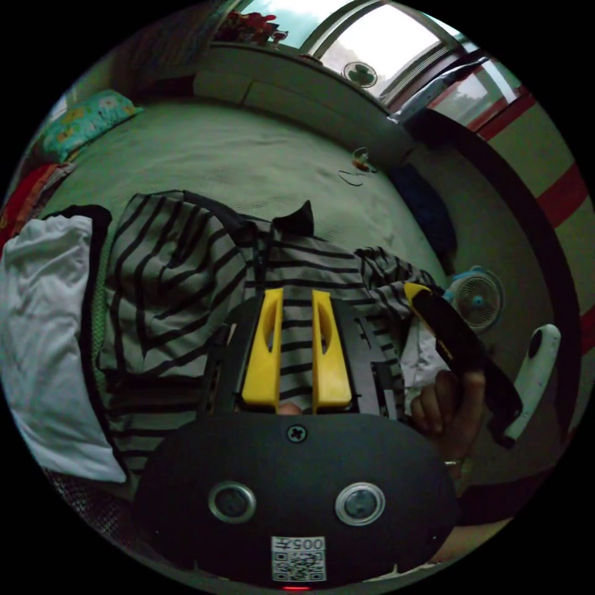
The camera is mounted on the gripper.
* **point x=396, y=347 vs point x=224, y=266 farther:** point x=396, y=347
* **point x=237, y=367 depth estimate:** 71 mm
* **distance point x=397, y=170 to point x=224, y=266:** 1557 mm
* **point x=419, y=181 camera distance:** 923 mm
